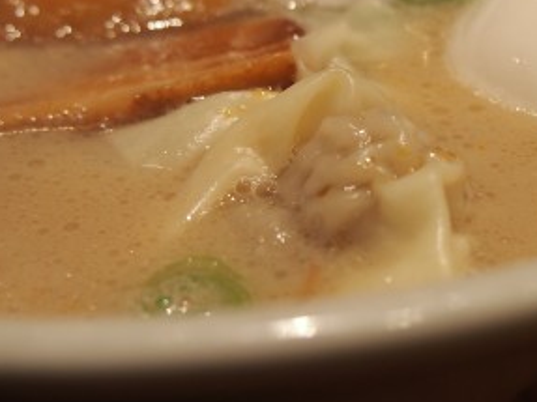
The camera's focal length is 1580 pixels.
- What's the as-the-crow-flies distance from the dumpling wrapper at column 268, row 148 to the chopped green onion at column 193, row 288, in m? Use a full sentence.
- The dumpling wrapper at column 268, row 148 and the chopped green onion at column 193, row 288 are 0.030 m apart.
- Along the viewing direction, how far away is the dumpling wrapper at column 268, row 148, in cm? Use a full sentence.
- The distance between the lens and the dumpling wrapper at column 268, row 148 is 24.6 cm.
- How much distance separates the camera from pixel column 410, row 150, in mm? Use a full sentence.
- Along the camera's viewing axis, pixel column 410, row 150 is 234 mm out.
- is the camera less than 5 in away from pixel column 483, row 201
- no
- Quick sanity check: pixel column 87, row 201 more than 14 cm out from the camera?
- yes
